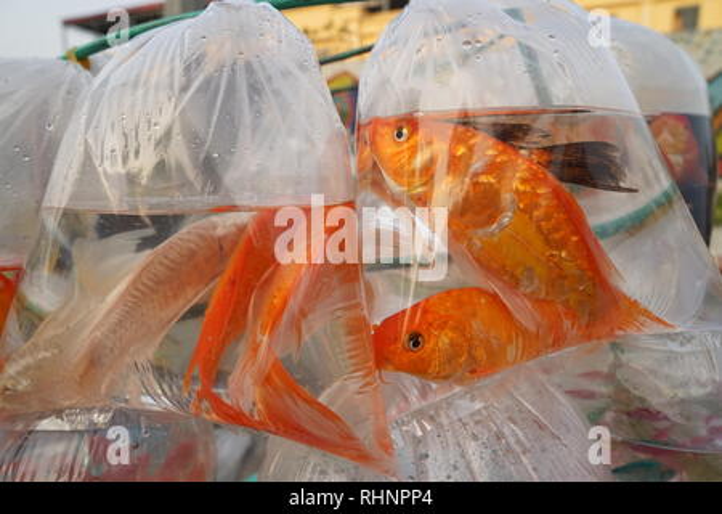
Measured end to end, the orange goldfish at column 506, row 211 is approximately five inches.
The true width of the orange goldfish at column 506, row 211 is two inches.
From the viewpoint of this photo, the orange goldfish at column 506, row 211 is thirteen inches away.
